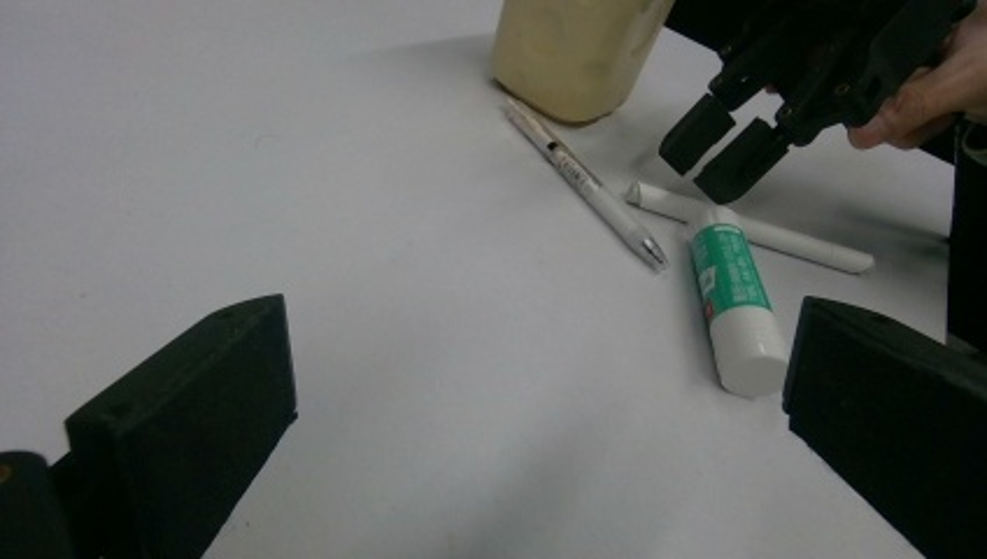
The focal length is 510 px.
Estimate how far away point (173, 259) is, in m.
0.18
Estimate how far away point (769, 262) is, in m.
0.28
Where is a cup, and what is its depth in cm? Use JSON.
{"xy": [576, 54], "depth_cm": 29.0}
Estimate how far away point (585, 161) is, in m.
0.30
